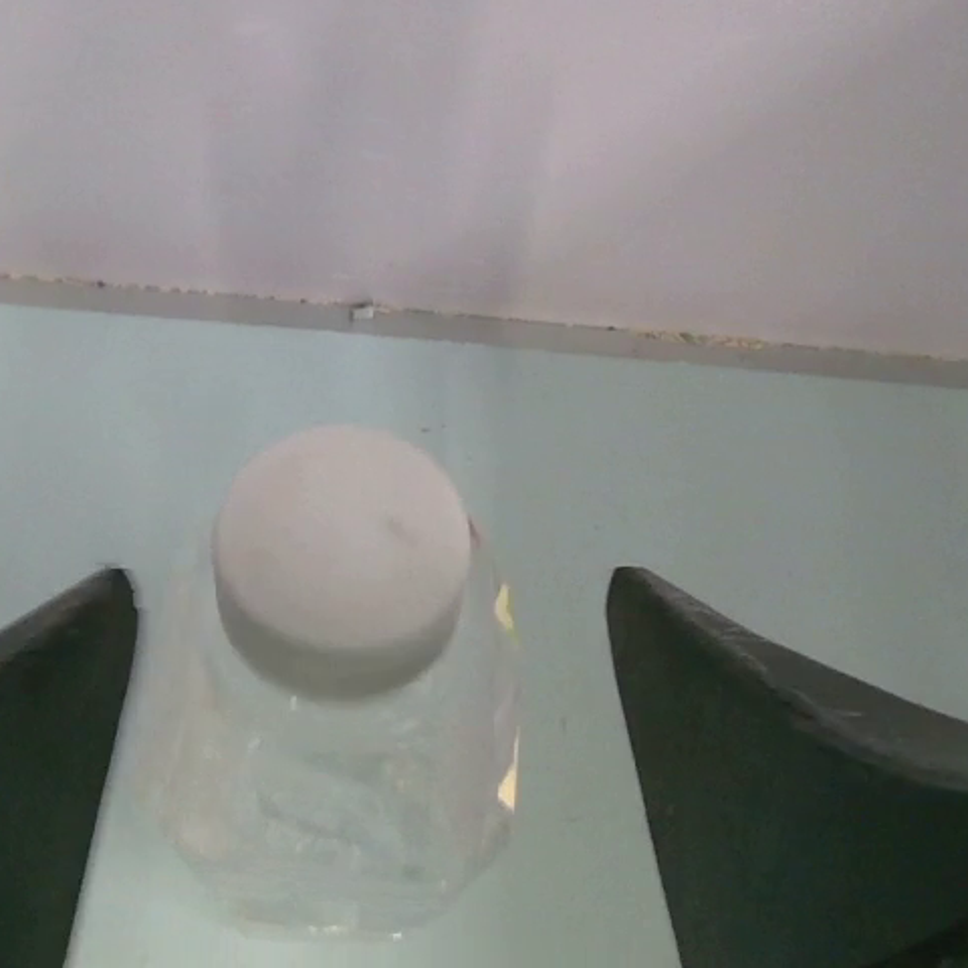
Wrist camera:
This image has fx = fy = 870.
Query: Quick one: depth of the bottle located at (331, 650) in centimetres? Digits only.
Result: 12.1
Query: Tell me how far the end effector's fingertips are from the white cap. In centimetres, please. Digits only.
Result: 2.6
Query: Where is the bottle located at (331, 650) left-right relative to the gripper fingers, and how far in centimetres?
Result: left: 0.5
